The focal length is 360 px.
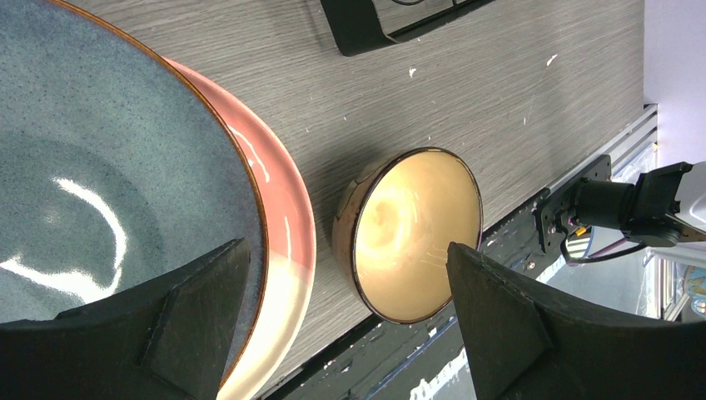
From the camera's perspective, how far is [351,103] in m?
0.285

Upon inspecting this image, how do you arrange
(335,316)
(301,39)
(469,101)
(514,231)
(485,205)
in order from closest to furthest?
(301,39) < (335,316) < (469,101) < (485,205) < (514,231)

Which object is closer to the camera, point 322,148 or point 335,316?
point 322,148

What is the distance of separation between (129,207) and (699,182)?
0.515 meters

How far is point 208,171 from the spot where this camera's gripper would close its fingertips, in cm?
7.3

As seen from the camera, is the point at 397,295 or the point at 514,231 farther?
the point at 514,231

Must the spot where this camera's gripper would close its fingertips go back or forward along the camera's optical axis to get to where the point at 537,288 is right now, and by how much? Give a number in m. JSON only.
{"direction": "back", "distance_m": 0.060}

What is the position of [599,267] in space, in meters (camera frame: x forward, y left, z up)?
(0.601, -0.416, -0.113)

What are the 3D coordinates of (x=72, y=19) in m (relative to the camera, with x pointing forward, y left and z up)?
(0.128, 0.101, 0.065)

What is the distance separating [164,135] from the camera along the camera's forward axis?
0.156 m

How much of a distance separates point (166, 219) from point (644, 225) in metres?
0.497

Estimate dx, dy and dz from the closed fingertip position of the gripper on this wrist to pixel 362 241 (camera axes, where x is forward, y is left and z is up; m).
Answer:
(0.152, -0.011, -0.015)

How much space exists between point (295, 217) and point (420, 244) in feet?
0.469

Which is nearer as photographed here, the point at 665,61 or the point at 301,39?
the point at 301,39

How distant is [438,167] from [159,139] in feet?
0.633

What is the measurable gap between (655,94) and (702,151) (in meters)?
0.127

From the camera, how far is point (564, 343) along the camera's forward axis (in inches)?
2.56

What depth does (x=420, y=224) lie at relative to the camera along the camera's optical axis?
31.4cm

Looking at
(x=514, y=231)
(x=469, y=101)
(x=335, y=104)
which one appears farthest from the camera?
(x=514, y=231)

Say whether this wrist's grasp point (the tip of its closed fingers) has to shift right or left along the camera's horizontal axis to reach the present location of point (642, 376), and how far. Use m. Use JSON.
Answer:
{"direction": "right", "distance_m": 0.046}

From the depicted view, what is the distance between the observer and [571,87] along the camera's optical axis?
473mm

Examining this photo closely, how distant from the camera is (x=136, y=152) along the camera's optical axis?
15.6 cm

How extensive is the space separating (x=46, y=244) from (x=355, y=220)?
0.151 m

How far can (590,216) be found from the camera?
1.576 ft

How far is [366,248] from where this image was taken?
30.4 centimetres

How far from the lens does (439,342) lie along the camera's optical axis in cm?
38.4

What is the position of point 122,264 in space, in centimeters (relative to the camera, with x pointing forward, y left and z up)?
(16.4, 10.6, -2.9)
